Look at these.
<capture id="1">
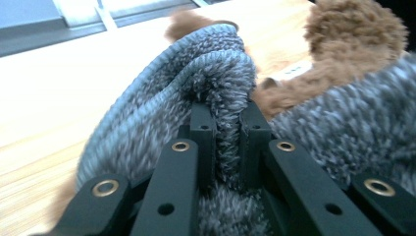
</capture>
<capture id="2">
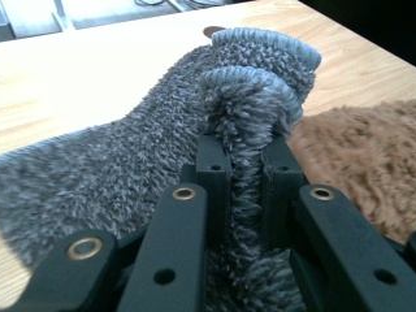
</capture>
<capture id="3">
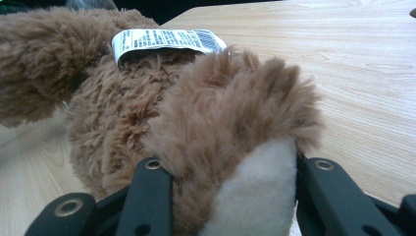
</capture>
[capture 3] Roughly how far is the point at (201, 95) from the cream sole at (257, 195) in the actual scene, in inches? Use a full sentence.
distance from the point at (201, 95) to the cream sole at (257, 195) is roughly 1.5 inches
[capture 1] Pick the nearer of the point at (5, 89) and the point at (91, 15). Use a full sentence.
Comparing the point at (5, 89) with the point at (91, 15), the nearer to the camera is the point at (5, 89).
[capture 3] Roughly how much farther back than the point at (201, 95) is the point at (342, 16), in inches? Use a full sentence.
The camera's distance to the point at (342, 16) is greater than its distance to the point at (201, 95) by 9.4 inches.
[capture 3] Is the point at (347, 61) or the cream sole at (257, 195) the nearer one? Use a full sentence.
Between the point at (347, 61) and the cream sole at (257, 195), the one that comes first in depth is the cream sole at (257, 195).
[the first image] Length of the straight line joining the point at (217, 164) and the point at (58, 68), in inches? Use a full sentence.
The estimated distance from the point at (58, 68) to the point at (217, 164) is 12.3 inches.
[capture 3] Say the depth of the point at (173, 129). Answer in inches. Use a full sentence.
The distance between the lens and the point at (173, 129) is 2.9 inches.
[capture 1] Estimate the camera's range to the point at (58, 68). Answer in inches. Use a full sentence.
The point at (58, 68) appears at a camera distance of 11.8 inches.
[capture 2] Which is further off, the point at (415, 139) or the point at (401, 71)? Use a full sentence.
Depth comparison of the point at (415, 139) and the point at (401, 71): the farther is the point at (401, 71).
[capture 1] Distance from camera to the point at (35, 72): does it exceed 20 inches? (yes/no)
no
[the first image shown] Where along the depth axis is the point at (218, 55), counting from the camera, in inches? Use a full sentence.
The z-distance from the camera to the point at (218, 55) is 4.0 inches.
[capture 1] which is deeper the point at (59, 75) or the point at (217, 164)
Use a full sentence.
Given the point at (59, 75) and the point at (217, 164), the farther one from the lens is the point at (59, 75).
